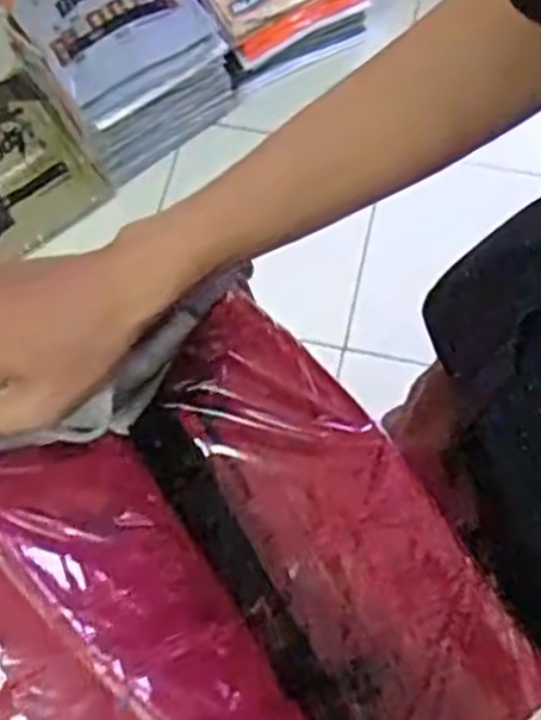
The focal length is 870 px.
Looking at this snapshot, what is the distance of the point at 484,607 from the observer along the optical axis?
473 millimetres

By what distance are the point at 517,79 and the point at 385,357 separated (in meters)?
1.097

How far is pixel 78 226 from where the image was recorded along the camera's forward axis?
1.632m

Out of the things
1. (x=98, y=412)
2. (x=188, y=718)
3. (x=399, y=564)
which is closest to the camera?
(x=188, y=718)

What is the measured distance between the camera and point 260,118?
1.646 metres

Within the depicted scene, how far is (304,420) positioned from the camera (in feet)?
1.667

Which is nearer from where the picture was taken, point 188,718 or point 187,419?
point 188,718

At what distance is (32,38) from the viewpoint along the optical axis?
145.5 cm

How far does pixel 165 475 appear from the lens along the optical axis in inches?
19.78

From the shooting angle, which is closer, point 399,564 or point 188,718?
point 188,718

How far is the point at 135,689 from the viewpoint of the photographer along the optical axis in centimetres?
37.1

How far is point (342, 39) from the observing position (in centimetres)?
162.4

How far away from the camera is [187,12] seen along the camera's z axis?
143.4 centimetres

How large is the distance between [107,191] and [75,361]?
1.278 metres

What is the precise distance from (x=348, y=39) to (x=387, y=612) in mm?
1374

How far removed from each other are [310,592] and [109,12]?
48.84 inches

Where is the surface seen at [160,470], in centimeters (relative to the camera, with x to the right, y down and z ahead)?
(-6.1, 5.9, 50.3)

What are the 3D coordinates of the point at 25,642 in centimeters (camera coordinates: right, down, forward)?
(-11.2, 12.7, 42.4)

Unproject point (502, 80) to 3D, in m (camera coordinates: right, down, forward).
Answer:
(0.113, -0.136, 0.405)

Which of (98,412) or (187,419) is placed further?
(187,419)

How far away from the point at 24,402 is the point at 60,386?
17 millimetres

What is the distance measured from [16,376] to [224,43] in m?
1.160

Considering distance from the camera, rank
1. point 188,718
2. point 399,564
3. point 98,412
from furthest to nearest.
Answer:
1. point 399,564
2. point 98,412
3. point 188,718
